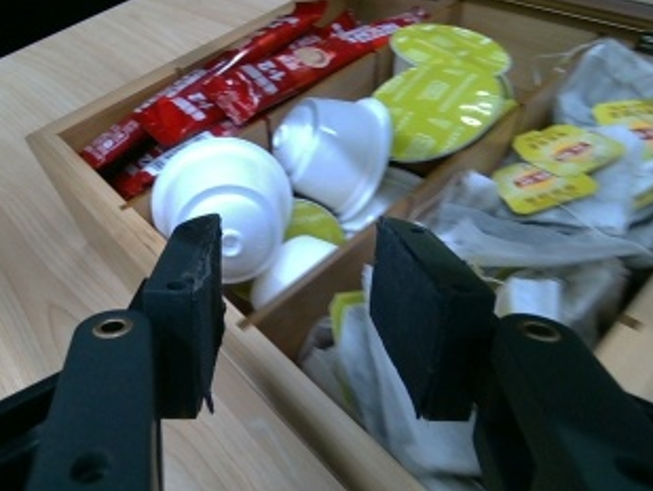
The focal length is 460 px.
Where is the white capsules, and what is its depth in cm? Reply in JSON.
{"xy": [229, 202], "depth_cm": 14.9}
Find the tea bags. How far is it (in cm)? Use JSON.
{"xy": [552, 212], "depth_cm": 16.1}
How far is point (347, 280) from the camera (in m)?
0.15
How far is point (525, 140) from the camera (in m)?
0.19
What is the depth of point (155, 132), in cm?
19.3
